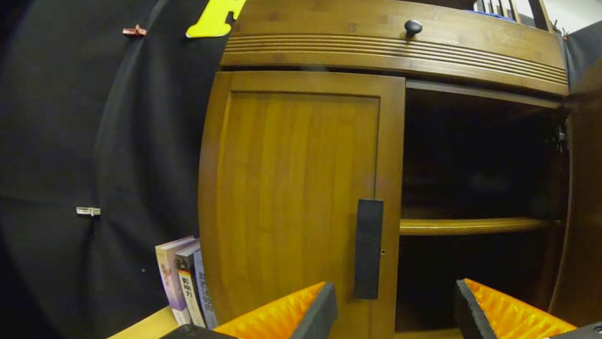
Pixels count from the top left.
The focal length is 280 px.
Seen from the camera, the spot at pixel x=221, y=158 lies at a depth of 37.5 centimetres.
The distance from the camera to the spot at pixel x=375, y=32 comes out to 34.5 centimetres.
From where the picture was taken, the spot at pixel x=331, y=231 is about 35.0 centimetres away.
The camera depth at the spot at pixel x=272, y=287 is 36.6 centimetres.
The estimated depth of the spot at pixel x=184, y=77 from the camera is 86.1 centimetres.
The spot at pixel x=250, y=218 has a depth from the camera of 36.9 centimetres.
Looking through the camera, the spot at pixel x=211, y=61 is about 85.7 centimetres away.
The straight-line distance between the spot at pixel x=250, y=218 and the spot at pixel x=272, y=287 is 11.7 centimetres.
